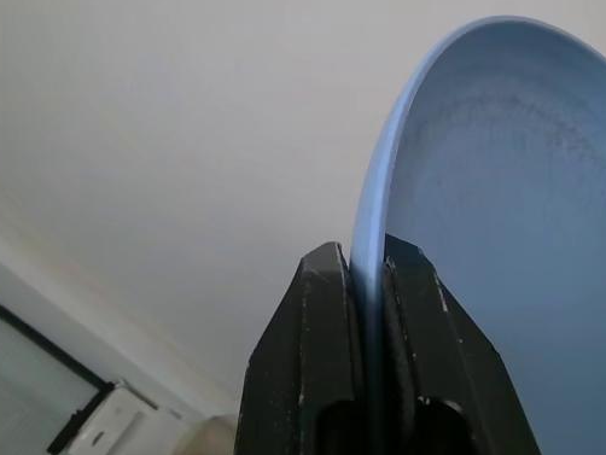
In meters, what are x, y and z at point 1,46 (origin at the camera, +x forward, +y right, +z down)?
(0.866, -0.553, -0.333)

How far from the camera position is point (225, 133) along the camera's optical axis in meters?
0.834

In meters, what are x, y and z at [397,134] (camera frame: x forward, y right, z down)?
(0.085, 0.017, -0.017)

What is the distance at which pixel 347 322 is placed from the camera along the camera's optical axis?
0.227 feet

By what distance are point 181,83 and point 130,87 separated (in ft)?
0.329

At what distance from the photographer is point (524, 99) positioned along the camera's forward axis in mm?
154

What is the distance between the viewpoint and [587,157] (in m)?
0.177

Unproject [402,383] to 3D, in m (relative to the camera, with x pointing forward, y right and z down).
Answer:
(0.063, 0.013, 0.021)

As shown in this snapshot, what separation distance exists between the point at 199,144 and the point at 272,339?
825 mm

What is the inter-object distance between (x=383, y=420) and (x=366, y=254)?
0.025 m

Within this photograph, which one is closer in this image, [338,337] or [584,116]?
[338,337]

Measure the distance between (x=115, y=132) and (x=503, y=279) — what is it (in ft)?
2.880

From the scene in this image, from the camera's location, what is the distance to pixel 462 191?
0.452 ft

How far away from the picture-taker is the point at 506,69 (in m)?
0.144

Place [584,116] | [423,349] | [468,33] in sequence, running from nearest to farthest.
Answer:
[423,349] < [468,33] < [584,116]

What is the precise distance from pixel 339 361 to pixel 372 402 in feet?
0.034

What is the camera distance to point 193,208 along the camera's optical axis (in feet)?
3.065

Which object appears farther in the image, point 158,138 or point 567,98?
point 158,138

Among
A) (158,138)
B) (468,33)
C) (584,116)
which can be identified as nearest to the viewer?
(468,33)

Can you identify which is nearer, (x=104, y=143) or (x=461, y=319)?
(x=461, y=319)

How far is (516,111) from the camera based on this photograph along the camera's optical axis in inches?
6.04

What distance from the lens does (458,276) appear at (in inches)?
5.16

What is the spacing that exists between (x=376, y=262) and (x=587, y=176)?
0.142 metres
